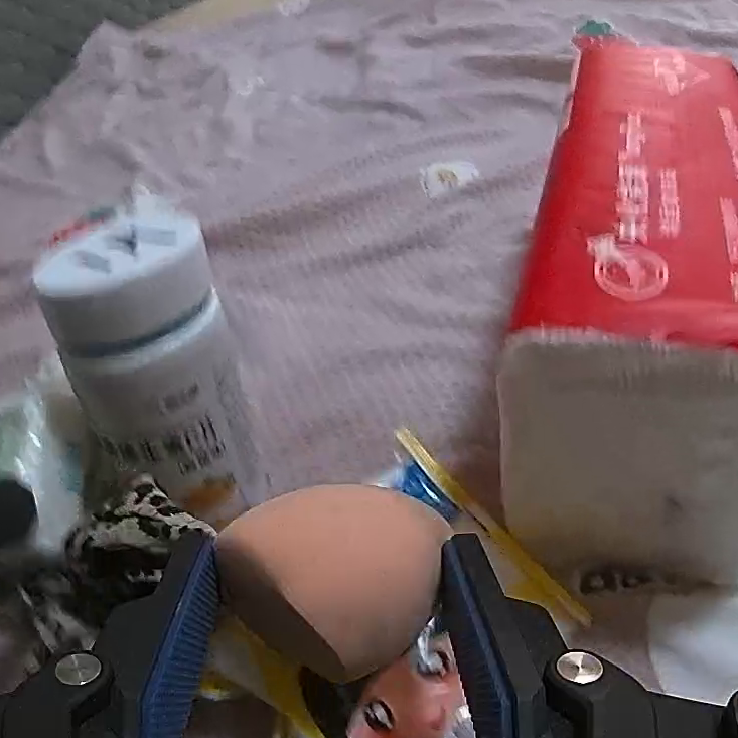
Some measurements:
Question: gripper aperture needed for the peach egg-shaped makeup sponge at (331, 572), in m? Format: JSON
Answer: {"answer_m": 0.040}

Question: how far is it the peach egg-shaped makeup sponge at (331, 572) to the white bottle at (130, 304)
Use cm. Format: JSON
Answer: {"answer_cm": 8.4}

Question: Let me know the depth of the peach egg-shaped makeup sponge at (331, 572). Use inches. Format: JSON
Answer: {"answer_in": 4.0}

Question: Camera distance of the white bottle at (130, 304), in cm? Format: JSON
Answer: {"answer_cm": 14.6}

